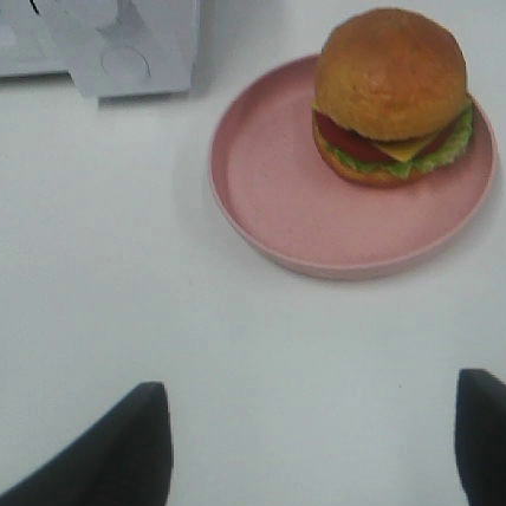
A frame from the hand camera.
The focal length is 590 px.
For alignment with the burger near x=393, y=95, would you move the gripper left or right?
Right for the burger near x=393, y=95.

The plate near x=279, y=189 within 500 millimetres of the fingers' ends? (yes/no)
yes

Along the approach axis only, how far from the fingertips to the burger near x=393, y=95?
Roughly 289 millimetres ahead of the tips.

